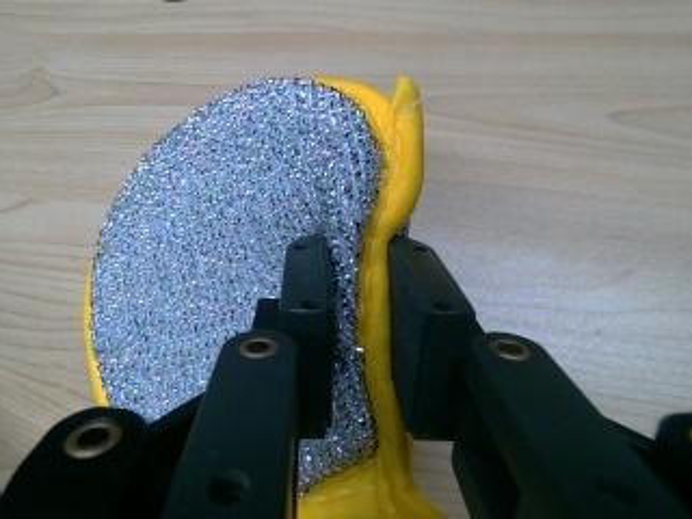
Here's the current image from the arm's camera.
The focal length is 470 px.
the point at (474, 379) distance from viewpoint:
7.1 cm
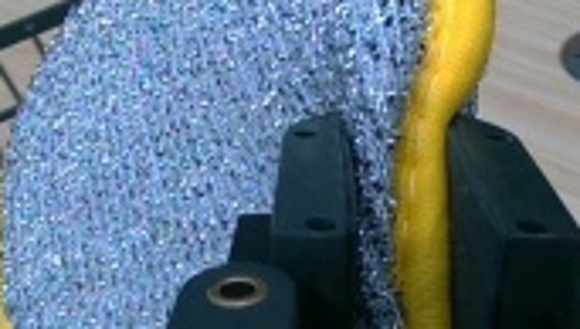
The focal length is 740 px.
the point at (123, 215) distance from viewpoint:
12.7 cm
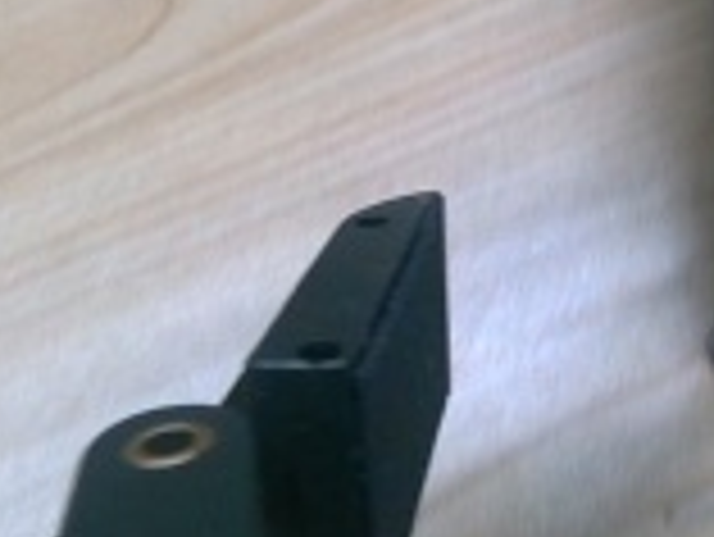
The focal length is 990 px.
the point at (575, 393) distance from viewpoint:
13.1 cm
